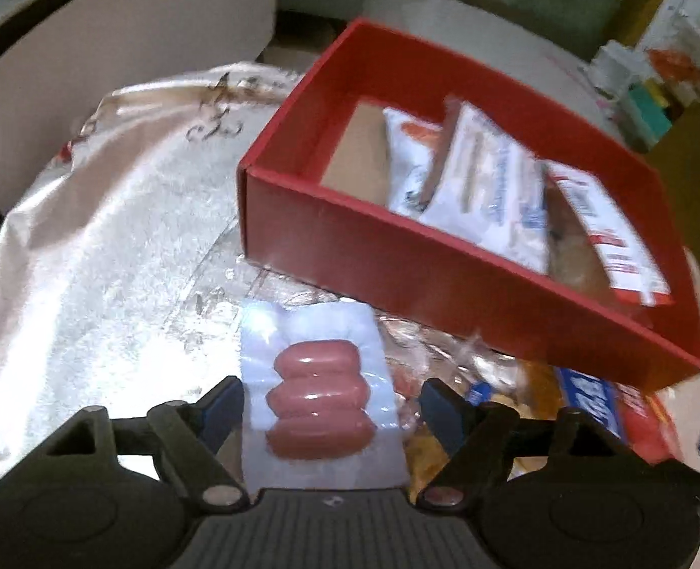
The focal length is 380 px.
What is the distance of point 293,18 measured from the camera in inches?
30.34

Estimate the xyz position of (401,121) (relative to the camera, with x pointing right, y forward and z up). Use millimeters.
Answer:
(36, 244, 114)

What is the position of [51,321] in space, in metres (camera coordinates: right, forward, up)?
(-0.156, 0.151, -0.018)

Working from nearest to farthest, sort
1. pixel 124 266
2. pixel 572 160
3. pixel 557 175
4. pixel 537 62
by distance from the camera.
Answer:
pixel 124 266, pixel 557 175, pixel 572 160, pixel 537 62

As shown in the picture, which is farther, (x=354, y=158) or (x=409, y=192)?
(x=354, y=158)

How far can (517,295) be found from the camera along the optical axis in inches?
5.94

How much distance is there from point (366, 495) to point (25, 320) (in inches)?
7.75

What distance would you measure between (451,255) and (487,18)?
5.397 feet

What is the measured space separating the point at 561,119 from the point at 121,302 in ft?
1.07

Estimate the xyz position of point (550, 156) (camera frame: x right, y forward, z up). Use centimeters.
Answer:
(16.9, 27.2, 10.8)

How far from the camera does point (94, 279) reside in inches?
6.65

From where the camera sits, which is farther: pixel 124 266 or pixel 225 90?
pixel 225 90

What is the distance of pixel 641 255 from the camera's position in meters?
0.19

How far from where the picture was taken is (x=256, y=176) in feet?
0.44

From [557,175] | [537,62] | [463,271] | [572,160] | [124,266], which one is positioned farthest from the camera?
[537,62]

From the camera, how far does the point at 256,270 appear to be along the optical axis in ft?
0.63

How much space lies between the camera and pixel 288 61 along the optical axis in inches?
29.11

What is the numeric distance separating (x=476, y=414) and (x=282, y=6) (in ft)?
2.72

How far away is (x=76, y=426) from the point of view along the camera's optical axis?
7.0 cm

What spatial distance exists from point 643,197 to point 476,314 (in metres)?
0.23

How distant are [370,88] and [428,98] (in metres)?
0.05

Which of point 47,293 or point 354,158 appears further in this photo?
point 354,158

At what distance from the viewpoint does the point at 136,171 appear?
7.96 inches
